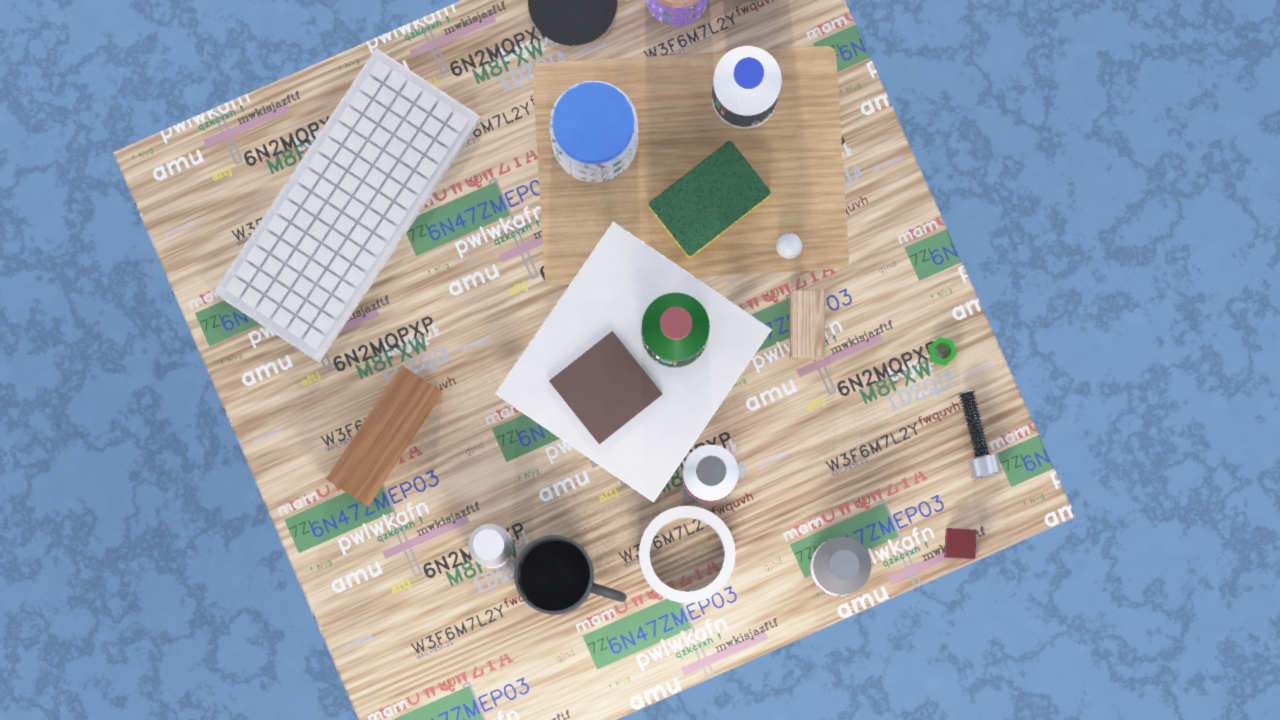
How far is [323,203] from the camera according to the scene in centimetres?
400.4

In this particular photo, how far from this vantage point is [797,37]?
4033mm

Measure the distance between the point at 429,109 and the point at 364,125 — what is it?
6.8 cm

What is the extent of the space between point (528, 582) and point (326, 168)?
47.0 cm

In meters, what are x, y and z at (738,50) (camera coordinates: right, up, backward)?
(0.098, 0.308, -3.908)

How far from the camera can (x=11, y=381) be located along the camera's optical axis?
4.611 meters

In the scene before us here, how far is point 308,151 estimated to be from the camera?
13.160 ft

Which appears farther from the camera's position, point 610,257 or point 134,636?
point 134,636

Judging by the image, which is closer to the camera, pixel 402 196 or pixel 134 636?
pixel 402 196

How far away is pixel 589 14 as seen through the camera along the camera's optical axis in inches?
158.70

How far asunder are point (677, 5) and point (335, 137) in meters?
0.382

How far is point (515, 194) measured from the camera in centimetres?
402.1

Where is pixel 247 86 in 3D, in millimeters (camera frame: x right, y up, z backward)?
(-464, 323, -4636)

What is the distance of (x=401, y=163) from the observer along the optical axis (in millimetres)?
4010

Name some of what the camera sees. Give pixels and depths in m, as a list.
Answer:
- mug (557, 576): 3.989 m

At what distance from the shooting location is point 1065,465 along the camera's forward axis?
181.20 inches
